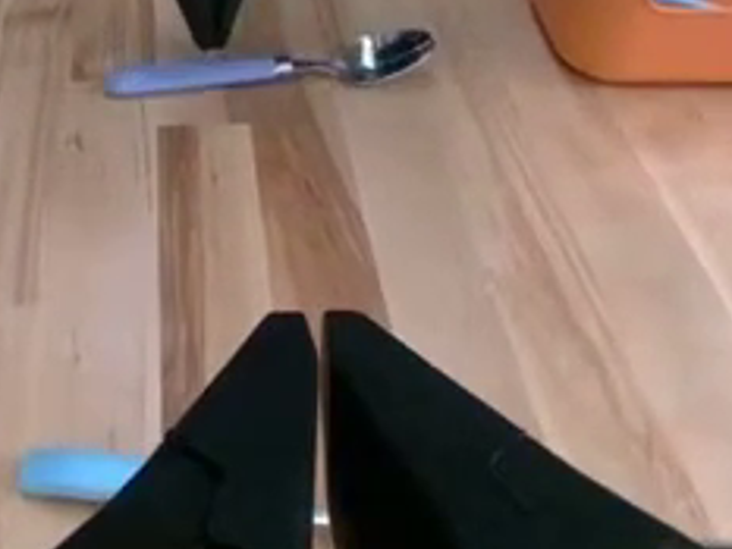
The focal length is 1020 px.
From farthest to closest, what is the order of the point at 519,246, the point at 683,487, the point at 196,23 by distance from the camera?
the point at 196,23
the point at 519,246
the point at 683,487

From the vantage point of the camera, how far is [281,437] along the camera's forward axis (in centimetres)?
7.6

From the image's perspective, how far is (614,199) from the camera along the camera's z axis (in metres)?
0.465

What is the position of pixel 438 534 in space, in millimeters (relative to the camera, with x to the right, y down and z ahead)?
(4, 16, 66)

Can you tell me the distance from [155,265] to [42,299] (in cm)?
4.7

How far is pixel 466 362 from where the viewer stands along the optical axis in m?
0.388

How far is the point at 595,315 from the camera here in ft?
1.355

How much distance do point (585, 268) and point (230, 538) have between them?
382 mm

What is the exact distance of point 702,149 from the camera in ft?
1.634

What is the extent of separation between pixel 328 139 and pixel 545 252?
113mm

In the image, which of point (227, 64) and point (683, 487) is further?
point (227, 64)

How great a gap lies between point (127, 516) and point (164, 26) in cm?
50.2

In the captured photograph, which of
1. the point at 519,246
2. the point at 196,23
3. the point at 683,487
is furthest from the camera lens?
the point at 196,23

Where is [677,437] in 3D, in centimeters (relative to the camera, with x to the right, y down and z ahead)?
(10.5, 5.5, 37.5)

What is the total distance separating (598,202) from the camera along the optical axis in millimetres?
462

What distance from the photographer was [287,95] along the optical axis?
0.498 metres

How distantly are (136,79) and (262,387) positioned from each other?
17.09 inches

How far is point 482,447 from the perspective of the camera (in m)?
0.076

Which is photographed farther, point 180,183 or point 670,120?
point 670,120

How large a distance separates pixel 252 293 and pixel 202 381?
0.047m

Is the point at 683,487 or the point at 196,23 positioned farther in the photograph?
the point at 196,23

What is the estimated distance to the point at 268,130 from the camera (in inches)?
18.74

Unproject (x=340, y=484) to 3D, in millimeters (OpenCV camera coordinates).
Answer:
(-3, 18, 92)
